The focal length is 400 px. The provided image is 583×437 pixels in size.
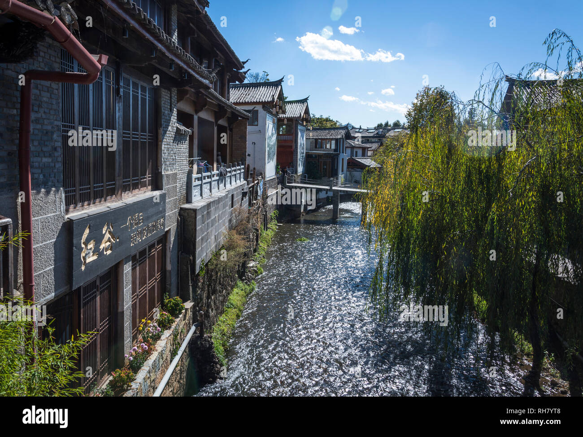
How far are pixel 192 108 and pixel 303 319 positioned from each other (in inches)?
333

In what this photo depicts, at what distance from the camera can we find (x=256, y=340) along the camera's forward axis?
1296 cm

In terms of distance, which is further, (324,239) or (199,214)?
(324,239)

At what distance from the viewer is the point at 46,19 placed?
377 cm

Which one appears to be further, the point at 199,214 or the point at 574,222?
the point at 199,214

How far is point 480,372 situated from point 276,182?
2503cm

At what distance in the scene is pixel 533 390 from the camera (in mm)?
10086

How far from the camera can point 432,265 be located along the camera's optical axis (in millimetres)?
9234

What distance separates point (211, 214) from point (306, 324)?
523cm

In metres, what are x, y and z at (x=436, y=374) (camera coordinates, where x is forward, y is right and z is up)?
(11.17, 4.09, -4.40)

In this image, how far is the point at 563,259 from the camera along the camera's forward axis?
700cm

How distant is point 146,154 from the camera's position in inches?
353

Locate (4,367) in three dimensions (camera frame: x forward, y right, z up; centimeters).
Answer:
(328, -237, -123)

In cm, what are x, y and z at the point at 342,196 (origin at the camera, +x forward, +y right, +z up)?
(4978, 645, 282)

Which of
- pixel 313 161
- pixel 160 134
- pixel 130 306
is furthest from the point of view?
pixel 313 161

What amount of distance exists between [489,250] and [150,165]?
24.6 ft

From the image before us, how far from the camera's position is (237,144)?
24.2 m

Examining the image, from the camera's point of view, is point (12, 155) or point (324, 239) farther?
point (324, 239)

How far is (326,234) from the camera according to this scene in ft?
94.4

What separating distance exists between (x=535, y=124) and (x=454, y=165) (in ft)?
5.60

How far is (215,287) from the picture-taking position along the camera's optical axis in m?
13.0

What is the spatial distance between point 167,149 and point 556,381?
1188 cm

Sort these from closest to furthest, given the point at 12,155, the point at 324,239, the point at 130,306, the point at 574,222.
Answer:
the point at 12,155 → the point at 574,222 → the point at 130,306 → the point at 324,239
